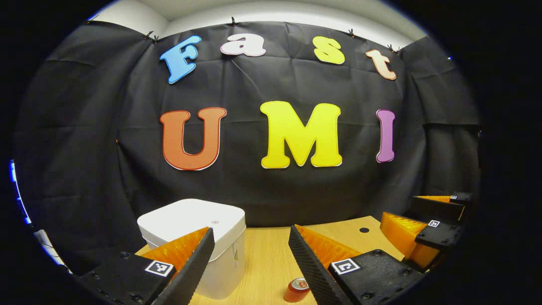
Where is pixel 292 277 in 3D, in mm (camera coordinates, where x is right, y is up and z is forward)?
(81, -429, 339)

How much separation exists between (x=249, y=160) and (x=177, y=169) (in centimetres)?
30.6

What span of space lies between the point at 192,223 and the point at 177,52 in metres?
0.959

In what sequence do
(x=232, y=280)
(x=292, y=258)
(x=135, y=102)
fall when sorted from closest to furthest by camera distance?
(x=232, y=280), (x=292, y=258), (x=135, y=102)

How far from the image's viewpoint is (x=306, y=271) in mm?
85

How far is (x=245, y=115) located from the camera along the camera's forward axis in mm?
610

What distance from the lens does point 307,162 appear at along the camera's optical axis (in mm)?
616

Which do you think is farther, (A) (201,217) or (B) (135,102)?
(B) (135,102)

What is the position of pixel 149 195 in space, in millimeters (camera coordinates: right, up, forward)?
(-580, -225, 576)

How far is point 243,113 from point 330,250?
599 millimetres

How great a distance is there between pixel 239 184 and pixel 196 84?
54.4 centimetres

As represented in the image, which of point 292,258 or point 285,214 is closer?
point 292,258

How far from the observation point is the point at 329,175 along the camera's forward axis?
2.046 ft

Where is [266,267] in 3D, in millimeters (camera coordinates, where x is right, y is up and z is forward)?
(-4, -428, 398)

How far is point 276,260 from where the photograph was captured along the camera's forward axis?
43.3 centimetres

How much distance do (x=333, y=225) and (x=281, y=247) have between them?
29.9cm

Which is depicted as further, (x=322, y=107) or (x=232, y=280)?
(x=322, y=107)

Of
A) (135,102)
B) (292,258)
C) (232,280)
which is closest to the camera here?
(232,280)

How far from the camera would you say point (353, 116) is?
65.7cm

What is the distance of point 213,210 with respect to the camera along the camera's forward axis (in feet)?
1.062

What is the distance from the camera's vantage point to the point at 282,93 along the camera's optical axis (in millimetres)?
630

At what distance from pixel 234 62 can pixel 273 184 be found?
0.651 meters

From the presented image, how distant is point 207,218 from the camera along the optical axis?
0.936 ft
